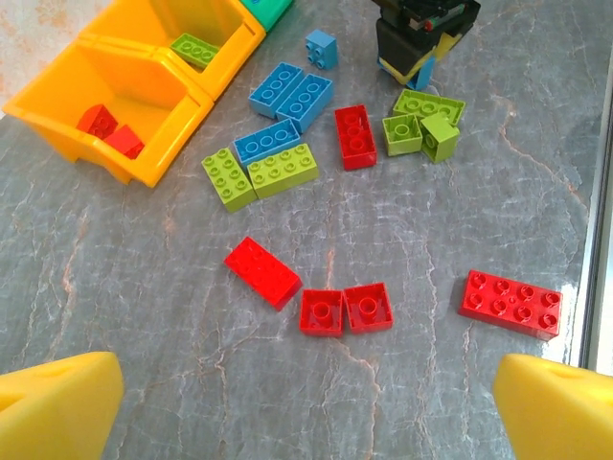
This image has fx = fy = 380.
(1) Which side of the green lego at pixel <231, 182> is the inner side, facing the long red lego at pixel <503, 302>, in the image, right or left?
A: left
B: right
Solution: B
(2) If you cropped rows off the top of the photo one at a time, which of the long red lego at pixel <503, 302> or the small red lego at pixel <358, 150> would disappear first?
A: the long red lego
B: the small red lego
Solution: B
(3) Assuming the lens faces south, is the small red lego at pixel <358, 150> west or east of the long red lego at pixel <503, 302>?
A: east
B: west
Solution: A
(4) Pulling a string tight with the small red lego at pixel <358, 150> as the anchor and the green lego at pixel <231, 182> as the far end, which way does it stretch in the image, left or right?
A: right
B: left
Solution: B
